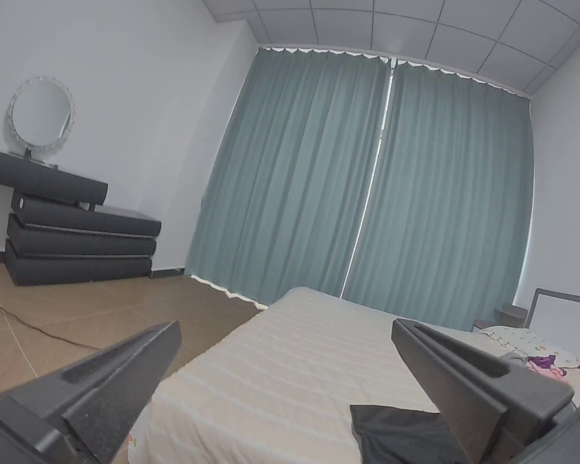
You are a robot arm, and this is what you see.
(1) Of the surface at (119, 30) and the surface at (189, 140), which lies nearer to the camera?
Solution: surface at (119, 30)
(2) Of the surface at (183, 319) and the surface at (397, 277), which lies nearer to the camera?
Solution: surface at (183, 319)
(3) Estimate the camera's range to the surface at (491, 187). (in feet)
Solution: 5.6
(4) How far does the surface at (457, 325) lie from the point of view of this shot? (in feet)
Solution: 5.7
